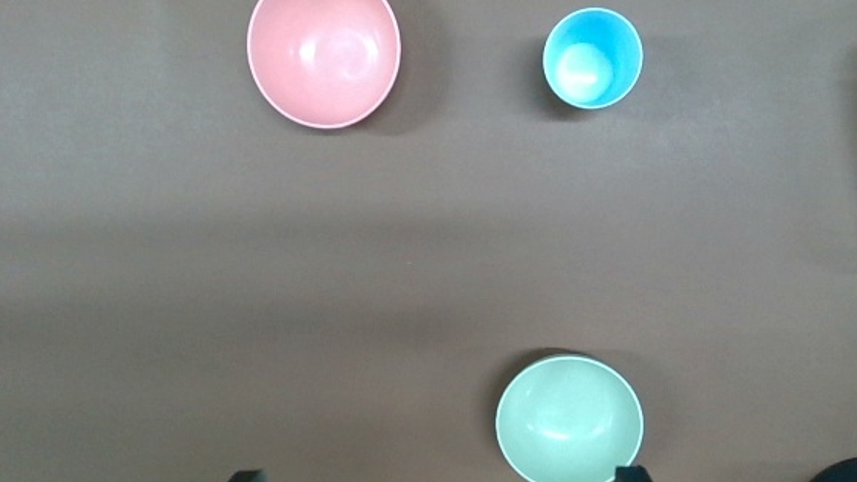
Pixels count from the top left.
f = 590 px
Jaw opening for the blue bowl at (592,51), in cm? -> Roughly 8.3 cm
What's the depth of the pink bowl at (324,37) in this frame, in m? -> Roughly 0.538 m
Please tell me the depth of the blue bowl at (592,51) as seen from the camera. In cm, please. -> Roughly 51.9 cm
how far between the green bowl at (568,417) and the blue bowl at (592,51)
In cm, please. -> Roughly 34.9 cm
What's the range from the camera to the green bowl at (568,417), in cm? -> Roughly 58.9 cm
